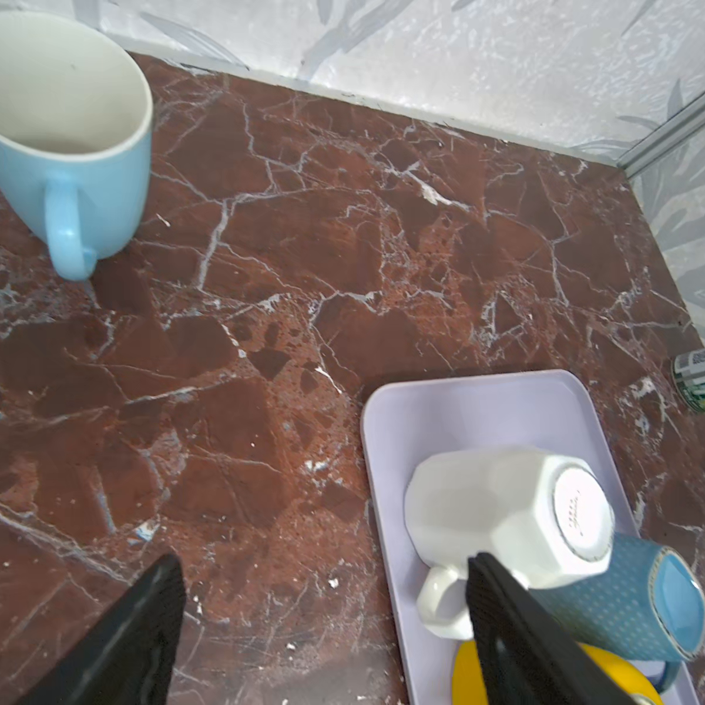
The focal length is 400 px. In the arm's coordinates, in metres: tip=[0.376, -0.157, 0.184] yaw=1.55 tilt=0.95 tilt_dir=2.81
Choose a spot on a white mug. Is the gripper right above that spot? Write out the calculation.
White mug: pixel (518, 503)
Where the gripper would land: (209, 556)
Gap right in the image ≈ 0.146 m
Gap up in the image ≈ 0.024 m
Image right, in the arm's axes = (cos(yaw), sin(yaw)) = (cos(1.55), sin(1.55)) = (0.021, 1.000)
Image up, in the arm's axes = (-sin(yaw), cos(yaw)) = (-1.000, 0.021)
Move = gap right * image right + gap up * image up = 0.146 * (0.021, 1.000) + 0.024 * (-1.000, 0.021) = (-0.021, 0.147) m
Goal = tip + move = (0.376, -0.157) + (-0.021, 0.147) = (0.355, -0.010) m
Distance to move = sqrt((-0.021)^2 + 0.147^2) = 0.148 m
Lined up (within 0.02 m)? 0.148 >= 0.02, so no
